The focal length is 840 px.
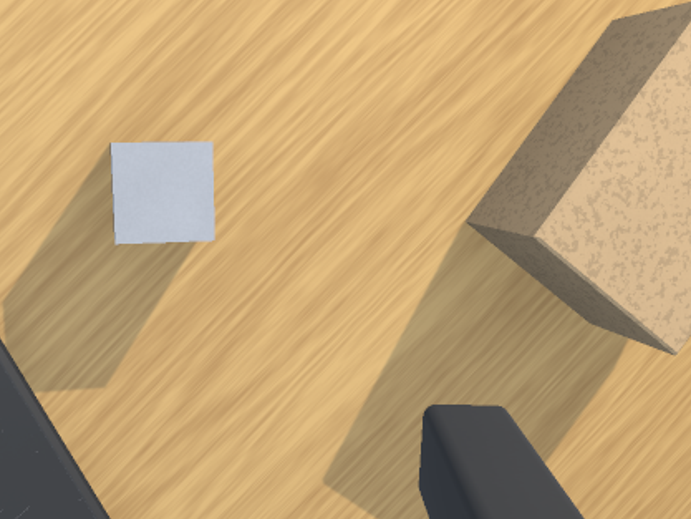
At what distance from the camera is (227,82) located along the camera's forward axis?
0.751 feet

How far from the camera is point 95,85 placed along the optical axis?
21.9cm

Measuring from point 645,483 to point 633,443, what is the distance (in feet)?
0.05

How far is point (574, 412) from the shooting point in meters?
0.27

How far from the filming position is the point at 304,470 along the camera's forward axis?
0.25 meters

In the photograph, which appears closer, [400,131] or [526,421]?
[400,131]

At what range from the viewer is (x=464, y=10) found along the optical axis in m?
0.24

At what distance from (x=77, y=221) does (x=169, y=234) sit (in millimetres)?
34

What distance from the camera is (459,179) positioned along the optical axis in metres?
0.25

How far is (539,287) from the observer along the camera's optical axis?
26.4cm

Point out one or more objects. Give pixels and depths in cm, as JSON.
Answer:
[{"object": "cube", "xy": [163, 191], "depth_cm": 20.4}, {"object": "box", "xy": [653, 173], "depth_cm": 22.0}]

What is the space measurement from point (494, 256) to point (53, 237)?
0.13 metres

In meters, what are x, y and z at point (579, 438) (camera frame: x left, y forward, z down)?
(-0.076, 0.276, 0.058)

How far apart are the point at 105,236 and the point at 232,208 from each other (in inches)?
1.41

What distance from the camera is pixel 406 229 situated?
0.818 feet

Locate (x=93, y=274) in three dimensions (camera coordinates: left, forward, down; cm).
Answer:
(6.9, 22.6, 0.4)
